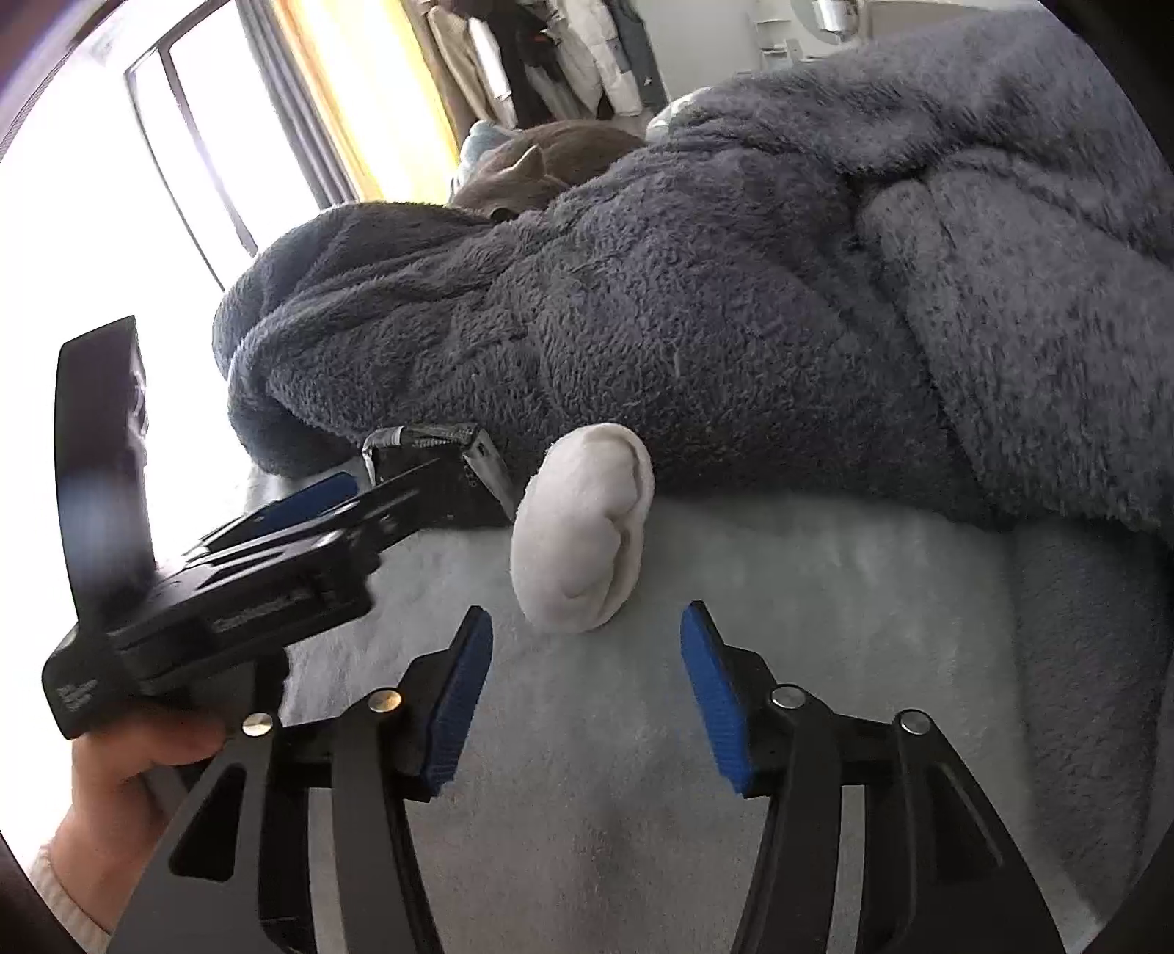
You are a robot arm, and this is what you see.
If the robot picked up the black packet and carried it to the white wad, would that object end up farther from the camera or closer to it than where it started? Closer.
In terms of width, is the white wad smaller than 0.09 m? Yep.
